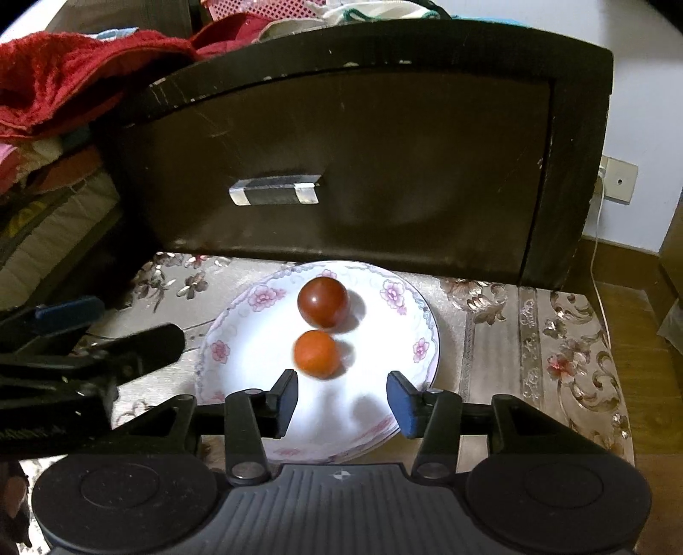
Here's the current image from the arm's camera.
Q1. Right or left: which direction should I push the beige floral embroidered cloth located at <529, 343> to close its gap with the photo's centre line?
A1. left

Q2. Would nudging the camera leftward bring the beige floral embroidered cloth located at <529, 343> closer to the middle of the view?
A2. no

